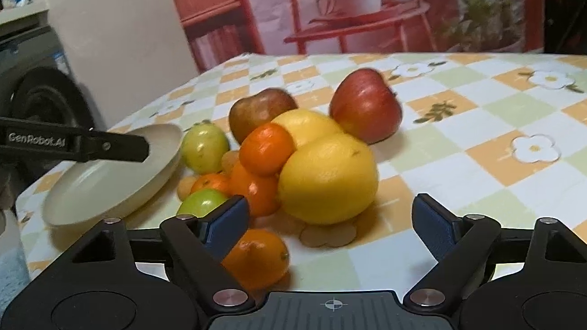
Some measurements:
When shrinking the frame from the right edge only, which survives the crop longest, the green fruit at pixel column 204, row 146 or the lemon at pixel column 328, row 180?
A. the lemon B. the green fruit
B. the green fruit
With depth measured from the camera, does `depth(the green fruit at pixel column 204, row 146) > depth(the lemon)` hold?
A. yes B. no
A. yes
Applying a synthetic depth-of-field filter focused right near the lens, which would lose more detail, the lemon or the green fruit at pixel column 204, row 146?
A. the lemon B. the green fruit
B. the green fruit
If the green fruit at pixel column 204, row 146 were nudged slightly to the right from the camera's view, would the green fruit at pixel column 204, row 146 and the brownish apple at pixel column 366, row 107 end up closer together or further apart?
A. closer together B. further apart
A. closer together
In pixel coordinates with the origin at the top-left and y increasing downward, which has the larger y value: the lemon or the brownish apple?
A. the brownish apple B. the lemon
B. the lemon
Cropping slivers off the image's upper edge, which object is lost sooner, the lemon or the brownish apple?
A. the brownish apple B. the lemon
A. the brownish apple
